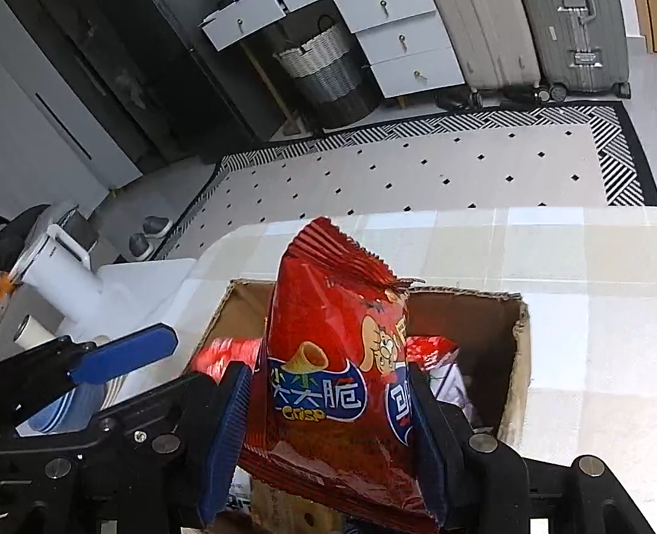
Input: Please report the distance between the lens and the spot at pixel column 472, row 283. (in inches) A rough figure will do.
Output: Looks like 12 inches.
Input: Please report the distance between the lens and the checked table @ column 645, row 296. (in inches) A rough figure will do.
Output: Looks like 9 inches.
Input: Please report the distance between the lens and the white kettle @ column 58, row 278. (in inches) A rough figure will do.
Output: Looks like 34 inches.
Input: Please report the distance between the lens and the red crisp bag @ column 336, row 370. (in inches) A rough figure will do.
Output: Looks like 4 inches.
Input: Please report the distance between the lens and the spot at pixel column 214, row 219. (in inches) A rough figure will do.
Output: Looks like 81 inches.
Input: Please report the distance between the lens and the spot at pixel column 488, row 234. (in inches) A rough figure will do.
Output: Looks like 14 inches.
